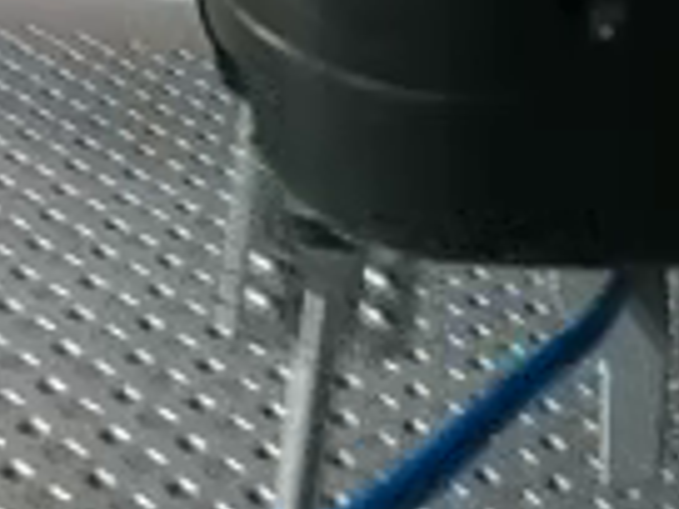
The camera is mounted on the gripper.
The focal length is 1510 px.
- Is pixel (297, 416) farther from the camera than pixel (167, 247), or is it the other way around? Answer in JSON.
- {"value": "pixel (167, 247)"}
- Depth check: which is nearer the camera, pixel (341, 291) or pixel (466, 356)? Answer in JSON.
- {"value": "pixel (341, 291)"}
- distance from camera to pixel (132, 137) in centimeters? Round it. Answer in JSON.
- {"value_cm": 58}
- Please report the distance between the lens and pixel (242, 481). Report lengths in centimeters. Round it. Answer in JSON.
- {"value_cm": 40}
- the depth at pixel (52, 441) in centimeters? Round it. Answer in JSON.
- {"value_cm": 41}
